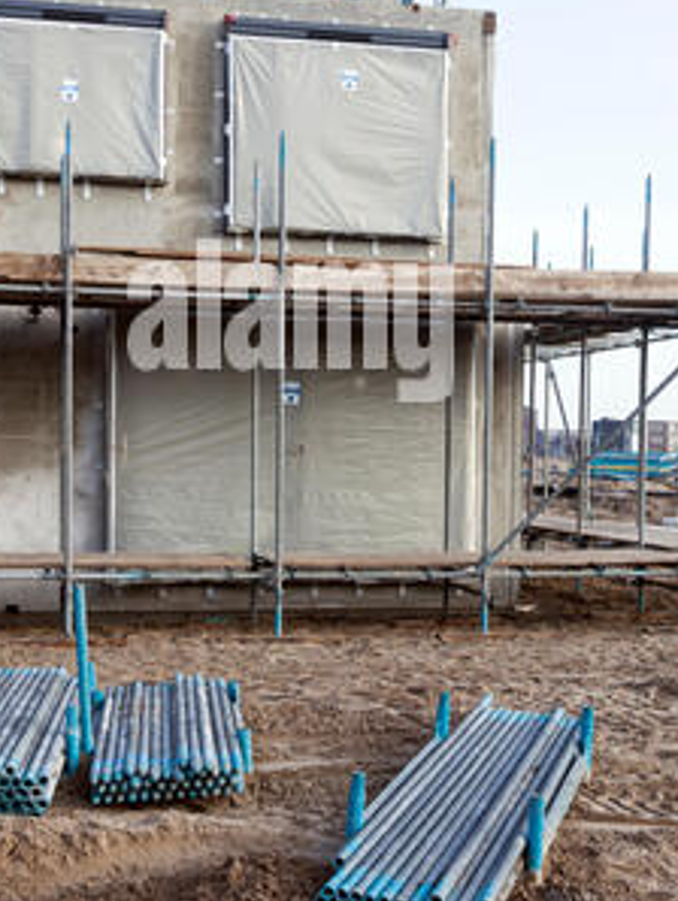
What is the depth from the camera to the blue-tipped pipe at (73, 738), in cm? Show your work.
Edge pixels: (73, 702), (72, 774)
Real size across the view ≈ 38.9 cm
Size in the image = √((73 - 72)² + (774 - 702)²) = 72 px
Focal length ≈ 1040 px
Distance from the camera = focal length × real size / size in the image = 1040 × 38.9 / 72 = 561.9 cm
